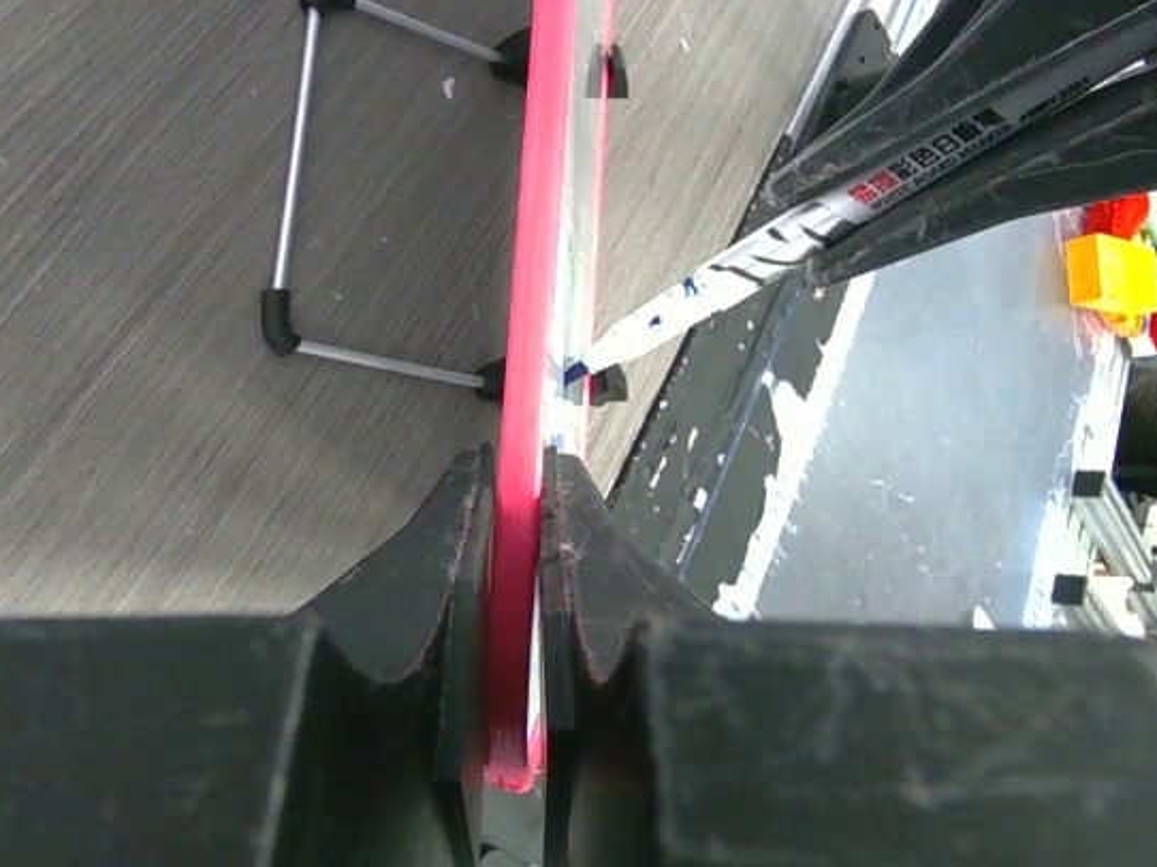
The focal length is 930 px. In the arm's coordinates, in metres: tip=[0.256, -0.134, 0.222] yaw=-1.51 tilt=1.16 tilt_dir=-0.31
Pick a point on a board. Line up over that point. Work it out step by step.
Board: pixel (564, 54)
Spot straight below the gripper: (118, 486)
Offset right in the image ≈ -0.010 m, ignoring height (the point only appears right of the landing spot because of the viewpoint)
Offset up in the image ≈ 0.059 m
Image right, in the arm's axes = (cos(yaw), sin(yaw)) = (cos(-1.51), sin(-1.51)) = (0.061, -0.998)
Image up, in the arm's axes = (-sin(yaw), cos(yaw)) = (0.998, 0.061)
Move = offset right · image right + offset up · image up = -0.010 · (0.061, -0.998) + 0.059 · (0.998, 0.061) = (0.058, 0.014) m
Goal = tip + move = (0.256, -0.134) + (0.058, 0.014) = (0.314, -0.120) m
Length of the move = √(0.058² + 0.014²) = 0.060 m
Lined up already (within 0.02 m)? 0.060 ≥ 0.02, so no
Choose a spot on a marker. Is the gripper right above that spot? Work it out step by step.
Marker: pixel (820, 221)
Spot straight below the gripper: (118, 486)
Offset right in the image ≈ 0.057 m
Offset up in the image ≈ 0.048 m
Image right, in the arm's axes = (cos(yaw), sin(yaw)) = (cos(-1.51), sin(-1.51)) = (0.061, -0.998)
Image up, in the arm's axes = (-sin(yaw), cos(yaw)) = (0.998, 0.061)
Move = offset right · image right + offset up · image up = 0.057 · (0.061, -0.998) + 0.048 · (0.998, 0.061) = (0.051, -0.054) m
Goal = tip + move = (0.256, -0.134) + (0.051, -0.054) = (0.307, -0.188) m
Length of the move = √(0.051² + (-0.054)²) = 0.074 m
Lined up (within 0.02 m)? 0.074 ≥ 0.02, so no
